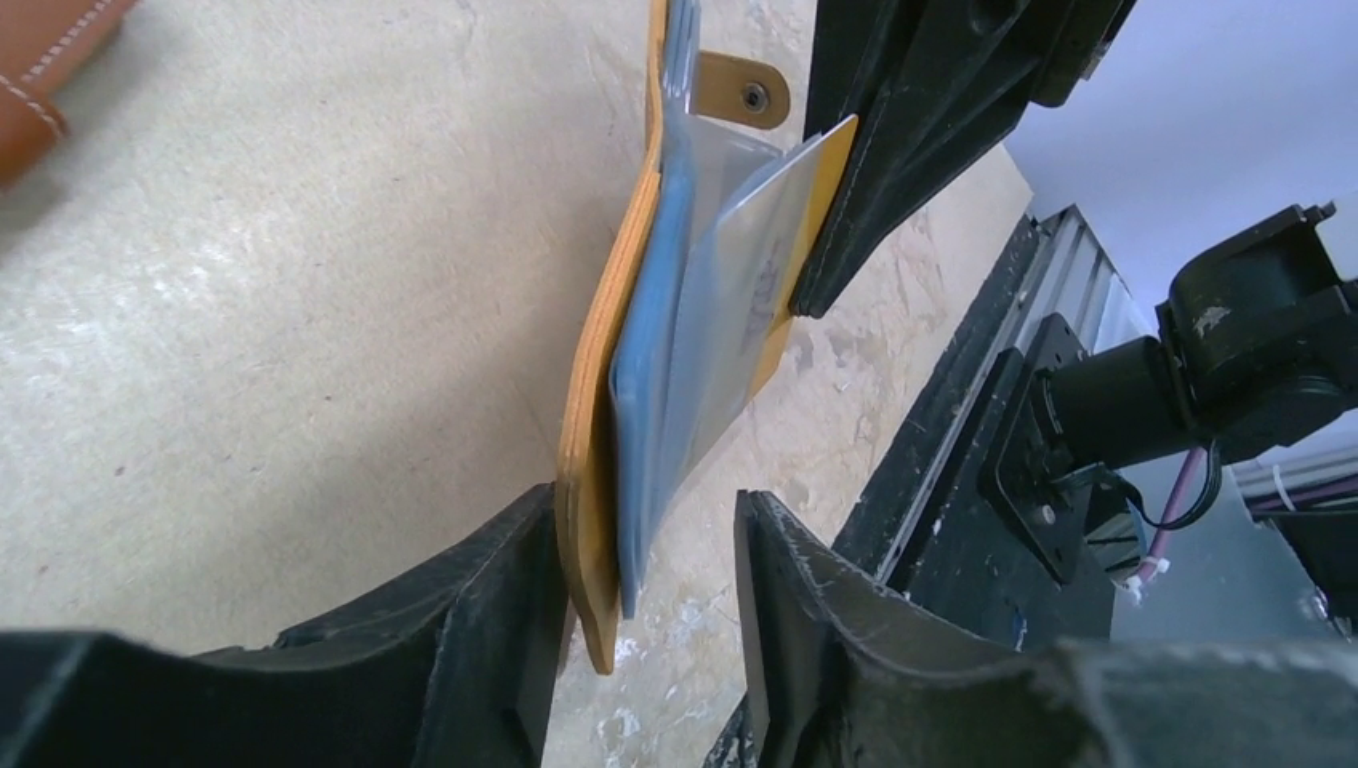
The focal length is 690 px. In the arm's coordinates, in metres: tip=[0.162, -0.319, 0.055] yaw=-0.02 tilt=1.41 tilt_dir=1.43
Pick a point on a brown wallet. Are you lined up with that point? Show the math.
Brown wallet: at (53, 31)
Going straight down, the gripper lands at: (554, 551)
Offset right in the image ~ -0.128 m
Offset up in the image ~ 0.070 m
Image right, in the arm's axes = (cos(yaw), sin(yaw)) = (cos(-0.02), sin(-0.02)) = (1.000, -0.020)
Image up, in the arm's axes = (-sin(yaw), cos(yaw)) = (0.020, 1.000)
Move = offset right * image right + offset up * image up = -0.128 * (1.000, -0.020) + 0.070 * (0.020, 1.000) = (-0.127, 0.073) m
Target = tip + move = (0.162, -0.319) + (-0.127, 0.073) = (0.035, -0.246) m
Distance to move = sqrt((-0.127)**2 + 0.073**2) = 0.146 m
Lined up (within 0.02 m)? 0.146 >= 0.02, so no
